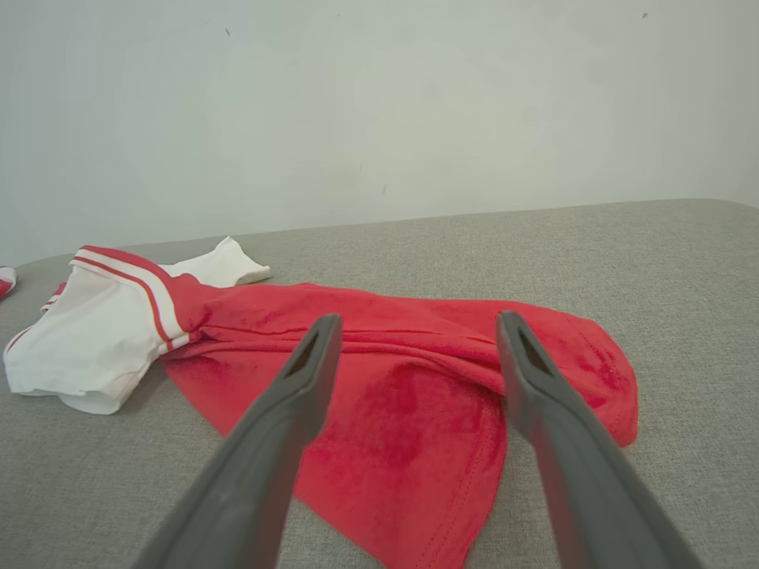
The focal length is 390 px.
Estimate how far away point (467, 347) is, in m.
0.197
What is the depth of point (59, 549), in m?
0.184
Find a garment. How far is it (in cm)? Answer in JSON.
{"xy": [402, 461], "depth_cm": 18.7}
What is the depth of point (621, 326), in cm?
25.7
